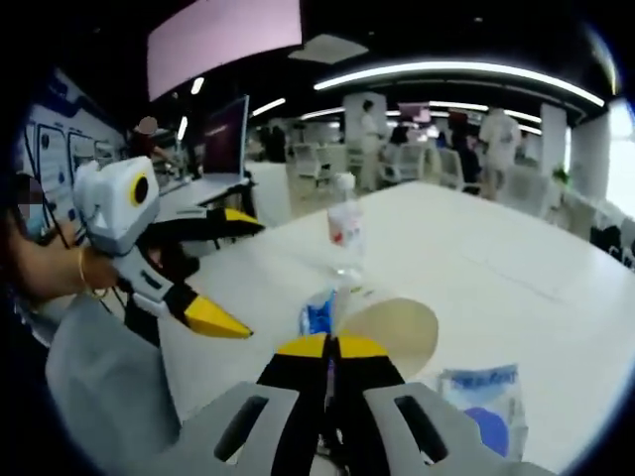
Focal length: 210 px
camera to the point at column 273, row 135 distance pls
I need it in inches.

~185.8 inches.

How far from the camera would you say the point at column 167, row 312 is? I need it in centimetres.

~11.9 centimetres.

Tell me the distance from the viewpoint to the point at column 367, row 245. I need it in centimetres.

~48.2 centimetres.

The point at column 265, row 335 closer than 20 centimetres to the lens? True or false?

False.

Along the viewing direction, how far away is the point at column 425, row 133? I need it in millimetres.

~2835 millimetres.

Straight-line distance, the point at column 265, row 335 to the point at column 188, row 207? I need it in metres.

~0.202 metres.

